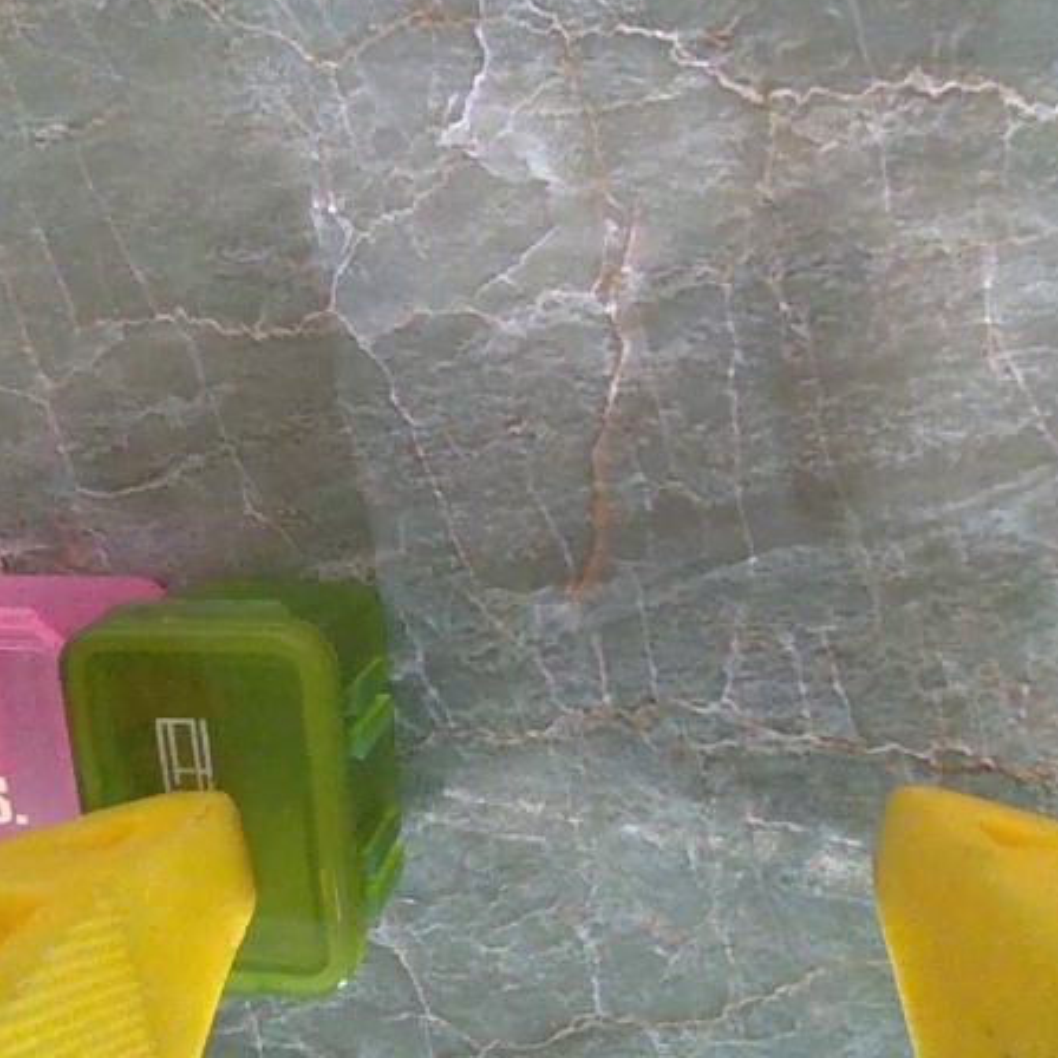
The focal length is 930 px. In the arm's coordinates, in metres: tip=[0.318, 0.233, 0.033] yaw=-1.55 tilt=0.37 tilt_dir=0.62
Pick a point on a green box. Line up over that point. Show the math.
Green box: at (244, 690)
Going straight down, the gripper lands at: (588, 758)
Error right in the picture: about -0.030 m
Error up in the picture: about 0.016 m
Picture right, in the arm's axes = (cos(yaw), sin(yaw)) = (cos(-1.55), sin(-1.55)) = (0.021, -1.000)
Picture up, in the arm's axes = (-sin(yaw), cos(yaw)) = (1.000, 0.021)
Move = error right * picture right + error up * picture up = -0.030 * (0.021, -1.000) + 0.016 * (1.000, 0.021) = (0.015, 0.030) m
New position = tip + move = (0.318, 0.233) + (0.015, 0.030) = (0.333, 0.263) m
Length of the move = sqrt(0.015^2 + 0.030^2) = 0.034 m
Lined up to begin with (within 0.02 m)? 0.034 >= 0.02, so no
